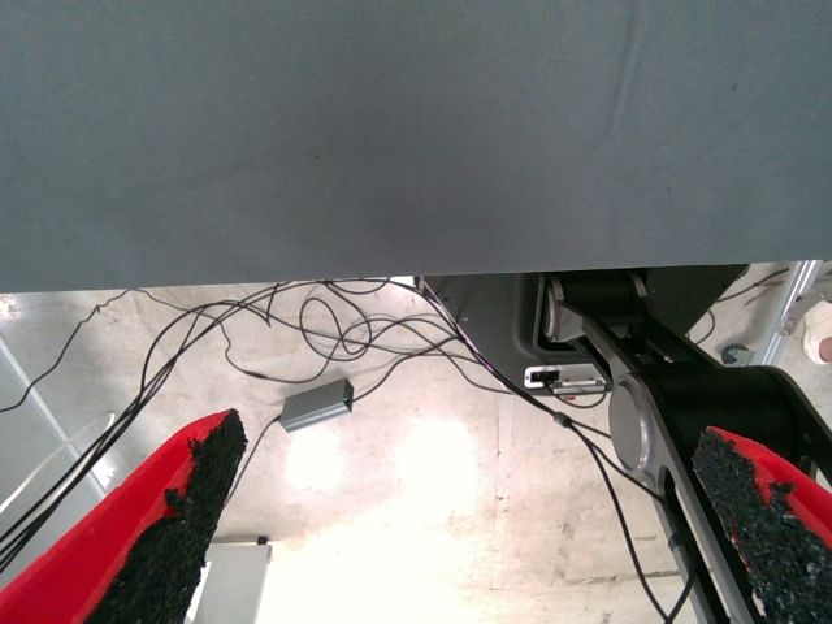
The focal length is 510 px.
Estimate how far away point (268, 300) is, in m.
1.30
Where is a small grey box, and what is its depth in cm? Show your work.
Position in the image: (316, 406)
Endpoints: (280, 417), (353, 392)
Size in pixels = √((353 - 280)² + (417 - 392)²) = 77 px
True size ≈ 22.4 cm
Depth = focal length × true size / size in pixels = 510 × 22.4 / 77 = 148.4 cm
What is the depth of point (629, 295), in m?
0.87
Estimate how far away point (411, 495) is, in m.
1.80
